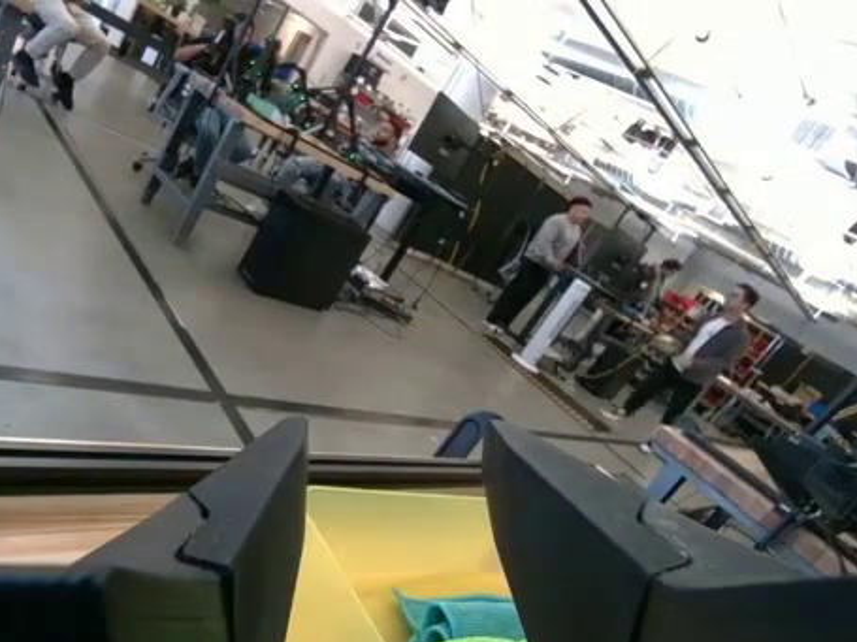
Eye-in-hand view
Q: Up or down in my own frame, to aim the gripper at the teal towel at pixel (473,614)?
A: Down.
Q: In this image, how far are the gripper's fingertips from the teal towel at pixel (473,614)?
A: 29.2 cm.
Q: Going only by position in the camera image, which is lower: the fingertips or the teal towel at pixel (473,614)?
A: The teal towel at pixel (473,614).
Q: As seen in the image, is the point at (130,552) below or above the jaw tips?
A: Below.
